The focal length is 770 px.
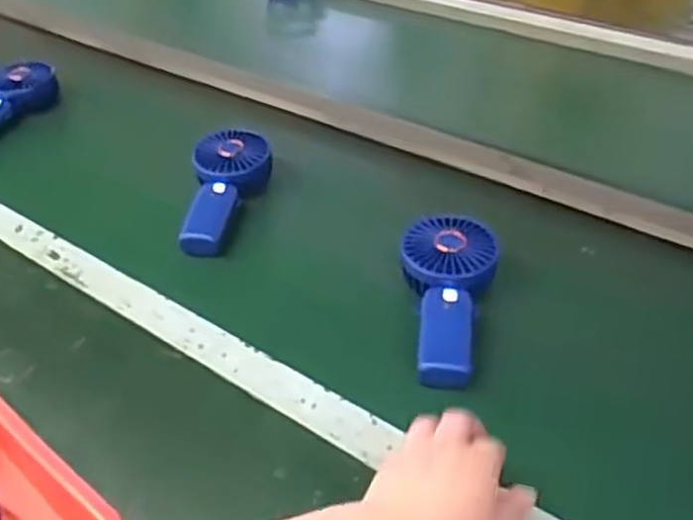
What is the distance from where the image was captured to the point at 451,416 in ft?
1.619

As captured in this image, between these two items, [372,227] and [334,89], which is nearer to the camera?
[372,227]

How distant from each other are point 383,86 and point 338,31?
0.137 metres

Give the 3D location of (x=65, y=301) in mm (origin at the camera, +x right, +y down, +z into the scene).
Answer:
(-268, 39, 716)

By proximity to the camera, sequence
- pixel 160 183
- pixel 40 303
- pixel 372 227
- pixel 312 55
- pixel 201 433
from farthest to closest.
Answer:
pixel 312 55
pixel 160 183
pixel 372 227
pixel 40 303
pixel 201 433

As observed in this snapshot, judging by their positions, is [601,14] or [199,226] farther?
[601,14]

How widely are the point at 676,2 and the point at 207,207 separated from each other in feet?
4.498

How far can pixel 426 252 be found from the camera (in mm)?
710

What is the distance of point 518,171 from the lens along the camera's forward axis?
894 mm

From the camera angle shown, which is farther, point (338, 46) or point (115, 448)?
point (338, 46)

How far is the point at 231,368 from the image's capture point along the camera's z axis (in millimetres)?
639

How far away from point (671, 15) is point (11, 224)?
1.514 m

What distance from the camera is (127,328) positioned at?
0.679m

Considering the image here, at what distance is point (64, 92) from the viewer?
1085 millimetres

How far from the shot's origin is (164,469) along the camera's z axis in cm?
61.8

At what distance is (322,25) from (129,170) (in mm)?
528

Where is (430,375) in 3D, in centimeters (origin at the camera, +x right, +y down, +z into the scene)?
(6.7, 9.2, 61.5)

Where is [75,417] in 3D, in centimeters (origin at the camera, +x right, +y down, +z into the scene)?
(-22.9, 13.4, 63.4)

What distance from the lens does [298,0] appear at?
4.621 feet

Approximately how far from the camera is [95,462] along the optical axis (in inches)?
24.57

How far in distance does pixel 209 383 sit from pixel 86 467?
123 mm

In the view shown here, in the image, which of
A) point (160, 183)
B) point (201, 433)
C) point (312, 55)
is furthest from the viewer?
point (312, 55)

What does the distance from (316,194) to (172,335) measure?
36.9cm
